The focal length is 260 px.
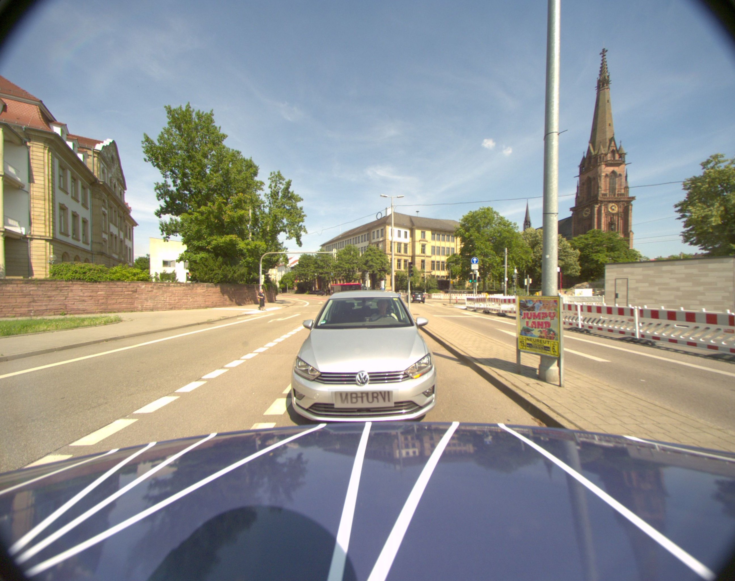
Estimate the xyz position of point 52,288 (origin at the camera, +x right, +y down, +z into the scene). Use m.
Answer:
(-19.04, -0.30, 15.52)

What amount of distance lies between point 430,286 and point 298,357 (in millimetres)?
59930

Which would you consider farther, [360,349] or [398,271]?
[398,271]

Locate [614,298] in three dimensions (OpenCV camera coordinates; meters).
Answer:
(12.00, 0.22, 12.59)

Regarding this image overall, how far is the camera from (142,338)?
10.2 meters

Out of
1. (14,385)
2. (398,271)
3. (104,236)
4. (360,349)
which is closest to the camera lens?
(360,349)

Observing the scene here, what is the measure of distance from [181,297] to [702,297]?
3099 cm

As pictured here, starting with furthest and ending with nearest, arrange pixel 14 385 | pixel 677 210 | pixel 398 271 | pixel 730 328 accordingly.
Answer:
pixel 398 271 → pixel 677 210 → pixel 730 328 → pixel 14 385

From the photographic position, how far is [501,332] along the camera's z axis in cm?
994

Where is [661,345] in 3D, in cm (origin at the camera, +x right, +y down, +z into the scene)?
(818, 147, 722)

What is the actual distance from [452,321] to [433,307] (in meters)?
12.4

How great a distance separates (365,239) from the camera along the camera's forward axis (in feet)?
257

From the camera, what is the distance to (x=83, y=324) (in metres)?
12.3

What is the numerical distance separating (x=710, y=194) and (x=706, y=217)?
8673 mm

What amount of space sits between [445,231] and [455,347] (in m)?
75.9

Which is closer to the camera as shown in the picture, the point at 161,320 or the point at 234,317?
the point at 161,320

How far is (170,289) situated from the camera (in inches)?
813

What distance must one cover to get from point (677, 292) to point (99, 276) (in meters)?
31.6

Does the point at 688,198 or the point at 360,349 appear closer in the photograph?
the point at 360,349

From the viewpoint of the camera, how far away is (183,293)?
21501 millimetres

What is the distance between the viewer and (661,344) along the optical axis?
722 centimetres

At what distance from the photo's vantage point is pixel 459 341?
24.5 ft

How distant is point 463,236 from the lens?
2485 inches
